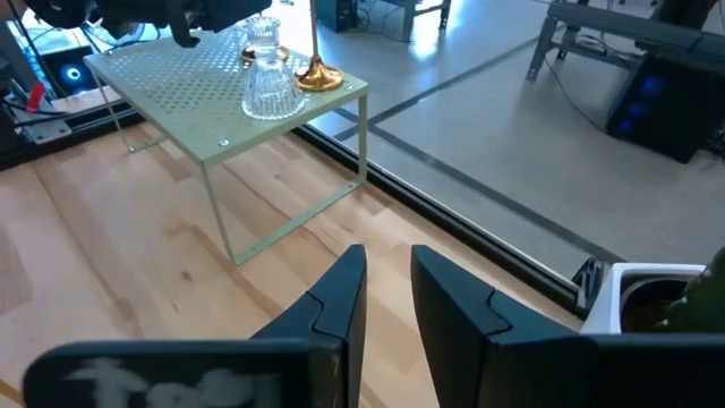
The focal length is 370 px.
Of the two, pixel (536, 41) and pixel (571, 39), the one nearest the camera is pixel (571, 39).
A straight line from pixel (536, 41) to pixel (374, 171) would be 11.6 ft long.
The Euclidean distance from pixel (571, 39) to pixel (354, 95) measures 9.0 ft.
The camera is separated from pixel (606, 40) by 8.3 ft.
The camera is separated from pixel (434, 274) by 0.3 ft.
The estimated depth of pixel (354, 95) from the camera is 1.5 ft.
The actual distance between pixel (501, 185) and pixel (434, 274) is close to 6.3 ft.
Pixel (501, 185) is more remote from the camera than pixel (374, 171) by 4.3 ft.
